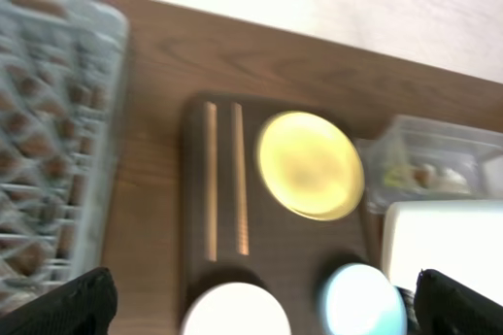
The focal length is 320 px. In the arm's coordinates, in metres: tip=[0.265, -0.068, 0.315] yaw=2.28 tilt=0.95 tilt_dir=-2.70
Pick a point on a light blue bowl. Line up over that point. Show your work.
Light blue bowl: pixel (362, 307)
Where the gripper would land: (164, 314)
Offset right in the picture ≈ 0.274 m
Offset up in the picture ≈ 0.014 m
Picture right, in the arm's axes = (cos(yaw), sin(yaw)) = (cos(2.28), sin(2.28)) = (-0.651, 0.759)
Picture up, in the arm's axes = (-sin(yaw), cos(yaw)) = (-0.759, -0.651)
Move = offset right × picture right + offset up × picture up = 0.274 × (-0.651, 0.759) + 0.014 × (-0.759, -0.651) = (-0.189, 0.199) m
New position = tip + move = (0.265, -0.068) + (-0.189, 0.199) = (0.076, 0.131) m
Length of the move = √((-0.189)² + 0.199²) = 0.274 m
Lined up before the move (within 0.02 m)? 0.274 ≥ 0.02, so no
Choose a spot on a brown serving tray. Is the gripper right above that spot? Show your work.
Brown serving tray: pixel (300, 247)
Where the gripper would land: (164, 314)
Offset right in the picture ≈ 0.179 m
Offset up in the picture ≈ 0.094 m
Picture right, in the arm's axes = (cos(yaw), sin(yaw)) = (cos(2.28), sin(2.28)) = (-0.651, 0.759)
Picture up, in the arm's axes = (-sin(yaw), cos(yaw)) = (-0.759, -0.651)
Move = offset right × picture right + offset up × picture up = 0.179 × (-0.651, 0.759) + 0.094 × (-0.759, -0.651) = (-0.188, 0.075) m
New position = tip + move = (0.265, -0.068) + (-0.188, 0.075) = (0.077, 0.007) m
Length of the move = √((-0.188)² + 0.075²) = 0.202 m
Lined up (within 0.02 m)? 0.202 ≥ 0.02, so no
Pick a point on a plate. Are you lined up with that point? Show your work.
Plate: pixel (309, 158)
Where the gripper would land: (164, 314)
Offset right in the picture ≈ 0.199 m
Offset up in the picture ≈ 0.240 m
Picture right, in the arm's axes = (cos(yaw), sin(yaw)) = (cos(2.28), sin(2.28)) = (-0.651, 0.759)
Picture up, in the arm's axes = (-sin(yaw), cos(yaw)) = (-0.759, -0.651)
Move = offset right × picture right + offset up × picture up = 0.199 × (-0.651, 0.759) + 0.240 × (-0.759, -0.651) = (-0.312, -0.005) m
New position = tip + move = (0.265, -0.068) + (-0.312, -0.005) = (-0.047, -0.073) m
Length of the move = √((-0.312)² + (-0.005)²) = 0.312 m
Lined up (within 0.02 m)? 0.312 ≥ 0.02, so no
